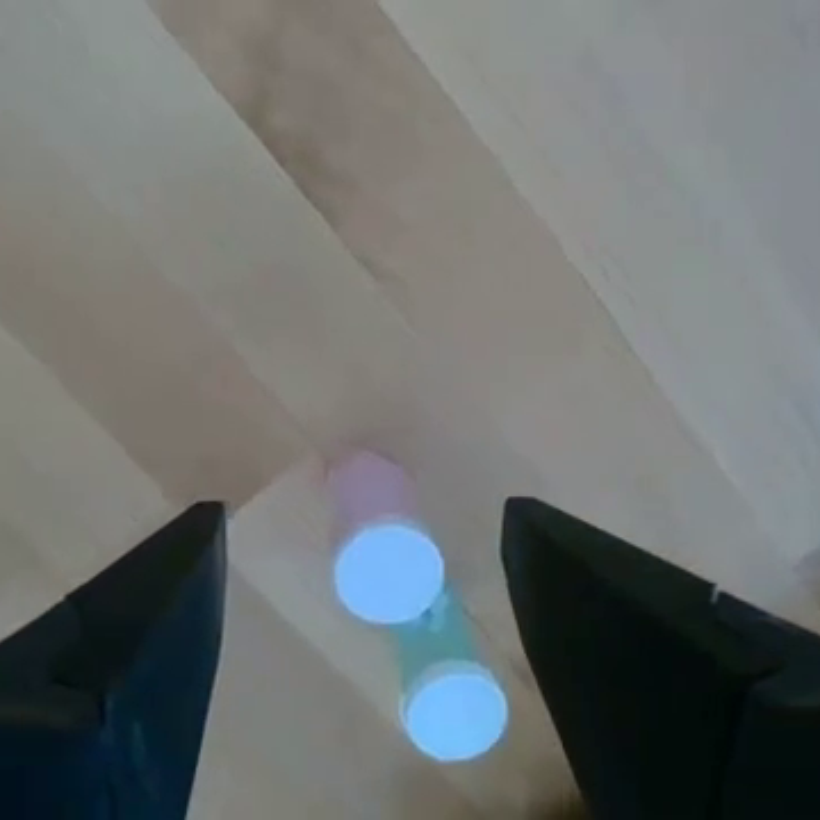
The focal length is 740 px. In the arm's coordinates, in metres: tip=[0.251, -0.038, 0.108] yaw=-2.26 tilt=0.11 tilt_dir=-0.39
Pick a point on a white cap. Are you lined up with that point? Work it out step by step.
White cap: at (447, 698)
Where the gripper would land: (351, 368)
Error right in the picture ≈ 0.025 m
Error up in the picture ≈ -0.073 m
Picture right, in the arm's axes = (cos(yaw), sin(yaw)) = (cos(-2.26), sin(-2.26)) = (-0.636, -0.772)
Picture up, in the arm's axes = (-sin(yaw), cos(yaw)) = (0.772, -0.636)
Move = error right × picture right + error up × picture up = 0.025 × (-0.636, -0.772) + (-0.073) × (0.772, -0.636) = (-0.072, 0.027) m
Target = tip + move = (0.251, -0.038) + (-0.072, 0.027) = (0.179, -0.011) m
Distance to move = √((-0.072)² + 0.027²) = 0.077 m
Lined up (within 0.02 m)? 0.077 ≥ 0.02, so no
